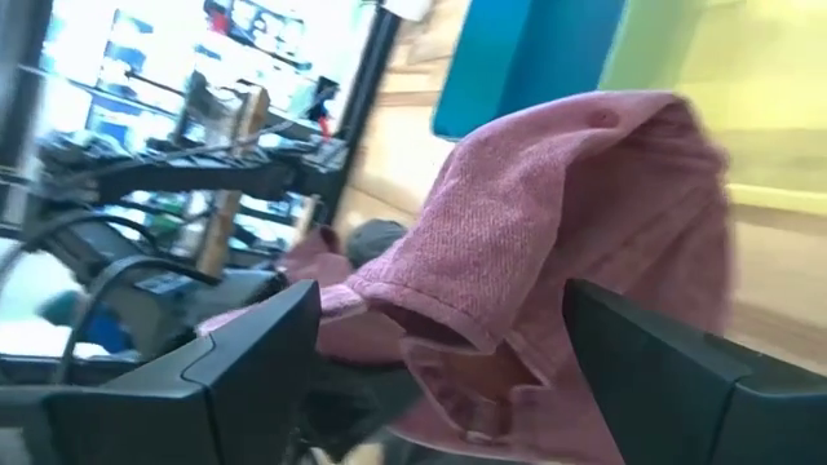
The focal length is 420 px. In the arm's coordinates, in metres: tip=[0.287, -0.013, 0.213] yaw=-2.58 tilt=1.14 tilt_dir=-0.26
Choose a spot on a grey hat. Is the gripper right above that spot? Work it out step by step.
Grey hat: pixel (375, 237)
Where the gripper would land: (479, 309)
Error right in the picture ≈ -0.322 m
Error up in the picture ≈ 0.153 m
Picture right, in the arm's axes = (cos(yaw), sin(yaw)) = (cos(-2.58), sin(-2.58)) = (-0.846, -0.533)
Picture up, in the arm's axes = (-sin(yaw), cos(yaw)) = (0.533, -0.846)
Move = error right × picture right + error up × picture up = -0.322 × (-0.846, -0.533) + 0.153 × (0.533, -0.846) = (0.354, 0.042) m
New position = tip + move = (0.287, -0.013) + (0.354, 0.042) = (0.641, 0.029) m
Length of the move = √(0.354² + 0.042²) = 0.356 m
Lined up (within 0.02 m)? 0.356 ≥ 0.02, so no
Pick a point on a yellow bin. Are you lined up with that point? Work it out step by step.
Yellow bin: pixel (733, 52)
Where the gripper would land: (479, 309)
Error right in the picture ≈ 0.024 m
Error up in the picture ≈ 0.193 m
Picture right, in the arm's axes = (cos(yaw), sin(yaw)) = (cos(-2.58), sin(-2.58)) = (-0.846, -0.533)
Picture up, in the arm's axes = (-sin(yaw), cos(yaw)) = (0.533, -0.846)
Move = error right × picture right + error up × picture up = 0.024 × (-0.846, -0.533) + 0.193 × (0.533, -0.846) = (0.083, -0.176) m
New position = tip + move = (0.287, -0.013) + (0.083, -0.176) = (0.370, -0.189) m
Length of the move = √(0.083² + (-0.176)²) = 0.195 m
Lined up (within 0.02 m)? 0.195 ≥ 0.02, so no
